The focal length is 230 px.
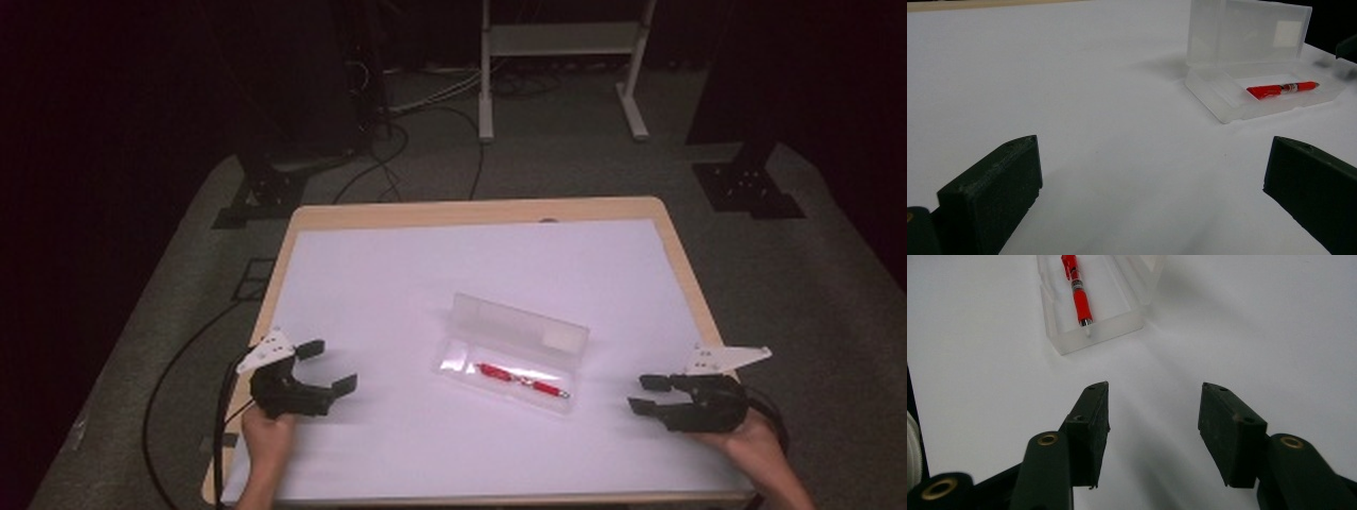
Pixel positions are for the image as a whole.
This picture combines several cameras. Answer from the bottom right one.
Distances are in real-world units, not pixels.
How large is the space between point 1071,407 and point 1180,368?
0.252 feet

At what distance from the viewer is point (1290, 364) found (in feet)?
0.470

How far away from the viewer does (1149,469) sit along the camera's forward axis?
122mm

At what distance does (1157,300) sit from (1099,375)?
3.40 inches

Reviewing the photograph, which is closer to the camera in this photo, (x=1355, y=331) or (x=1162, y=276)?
(x=1355, y=331)

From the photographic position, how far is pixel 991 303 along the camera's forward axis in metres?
0.233

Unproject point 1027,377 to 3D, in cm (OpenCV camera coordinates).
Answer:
(-7.7, -0.4, 17.1)

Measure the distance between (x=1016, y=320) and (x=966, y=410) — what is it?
0.092 meters

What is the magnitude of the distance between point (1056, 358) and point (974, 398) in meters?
0.065

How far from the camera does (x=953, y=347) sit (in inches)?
8.01

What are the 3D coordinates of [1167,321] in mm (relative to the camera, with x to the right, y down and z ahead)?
(29, -48, 180)

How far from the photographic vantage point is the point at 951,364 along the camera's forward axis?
0.193 metres

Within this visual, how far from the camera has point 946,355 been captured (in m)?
0.199

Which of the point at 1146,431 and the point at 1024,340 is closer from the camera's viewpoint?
the point at 1146,431

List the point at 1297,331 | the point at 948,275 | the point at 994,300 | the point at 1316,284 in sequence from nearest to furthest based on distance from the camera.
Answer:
the point at 1297,331 < the point at 1316,284 < the point at 994,300 < the point at 948,275

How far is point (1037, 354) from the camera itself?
0.598ft

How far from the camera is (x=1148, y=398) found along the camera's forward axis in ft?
0.478
